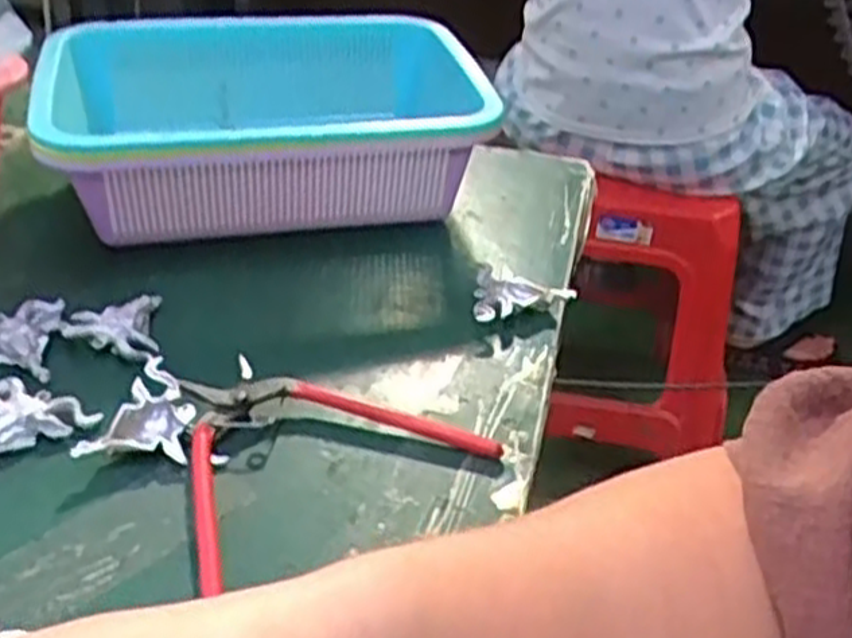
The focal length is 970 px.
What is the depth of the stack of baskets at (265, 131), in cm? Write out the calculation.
Endpoints: (29, 137), (502, 116)
Real span ≈ 29.8 cm
Apparent span = √((502 - 29)² + (137 - 116)²) = 473 px
Depth = focal length · real span / apparent span = 970 · 29.8 / 473 = 61.1 cm
